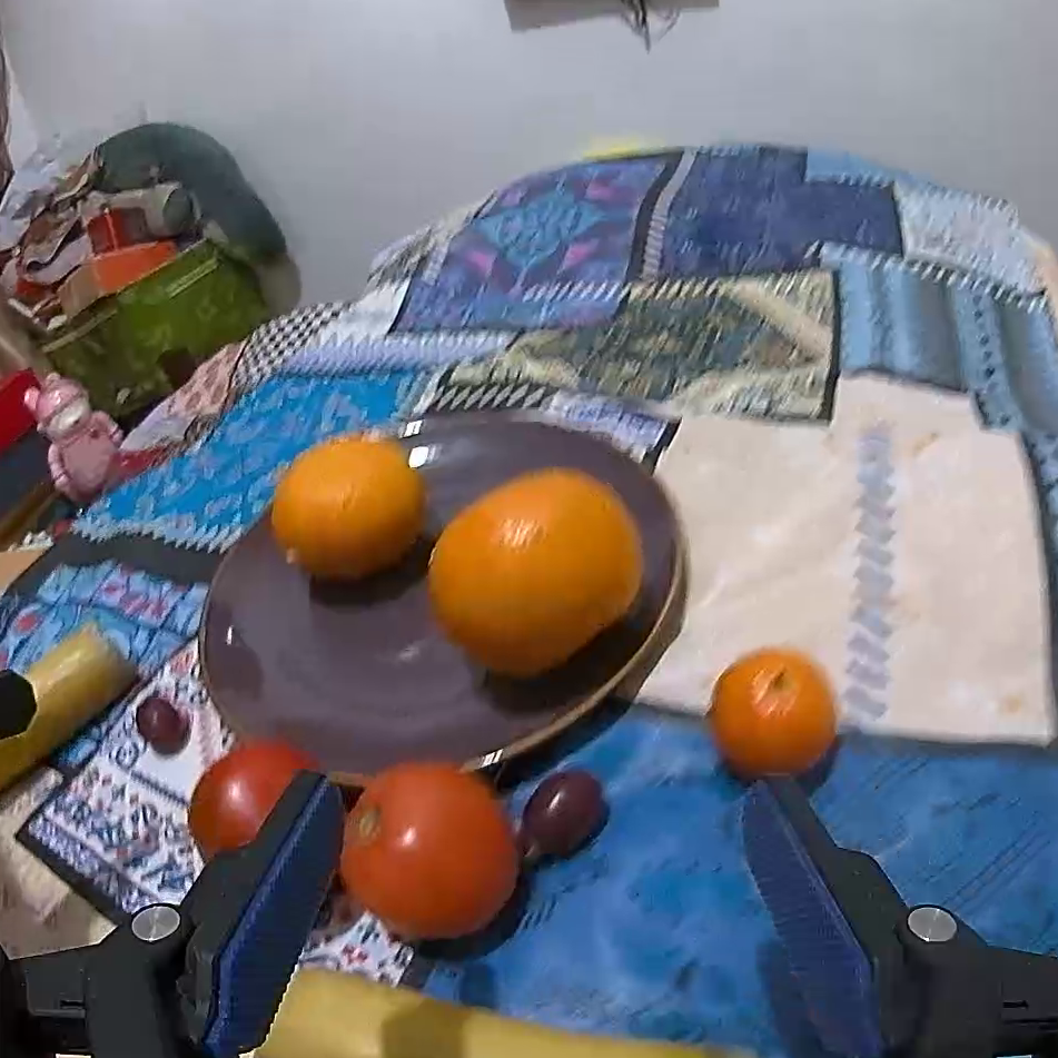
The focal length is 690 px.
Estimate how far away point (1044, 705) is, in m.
0.171
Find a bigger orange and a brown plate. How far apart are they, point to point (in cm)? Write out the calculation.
Bigger orange: at (536, 569), depth ≈ 19.4 cm
Brown plate: at (345, 669), depth ≈ 25.2 cm
Offset in the image plane ≈ 7.9 cm
Depth offset = 25.2 − 19.4 = 5.8 cm
Total distance = √(offset in the image plane² + depth offset²) = √(7.9² + 5.8²) = 9.8 cm
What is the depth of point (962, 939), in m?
0.065
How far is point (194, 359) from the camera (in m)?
1.113
